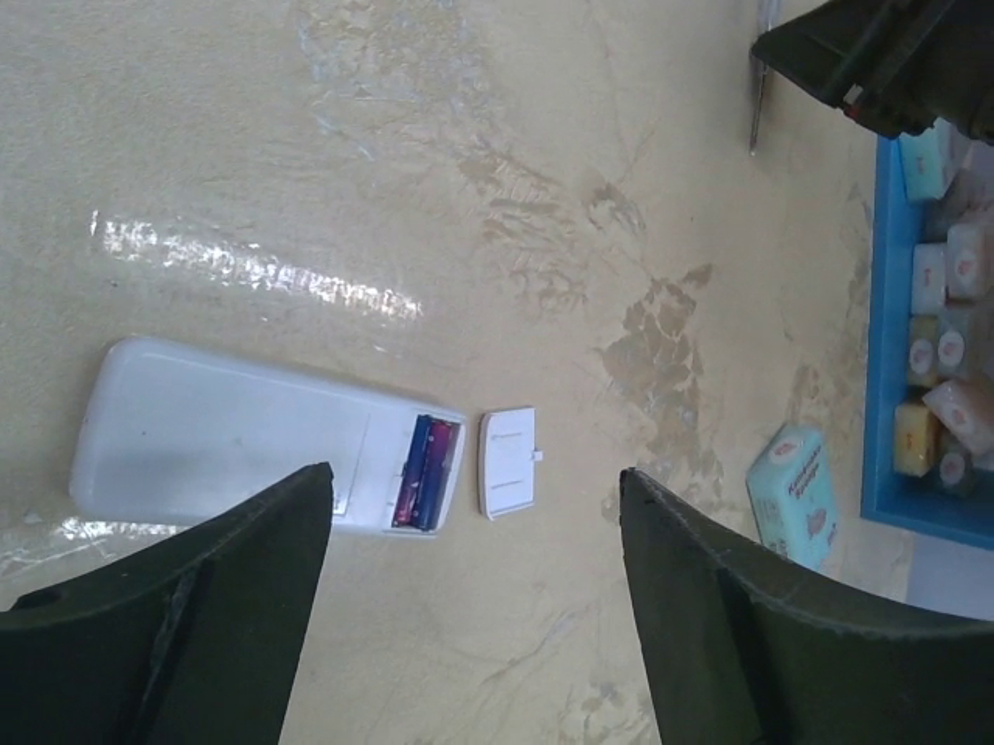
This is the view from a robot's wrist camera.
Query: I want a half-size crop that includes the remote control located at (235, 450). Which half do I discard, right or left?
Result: right
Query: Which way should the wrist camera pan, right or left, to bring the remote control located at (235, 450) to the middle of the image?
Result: left
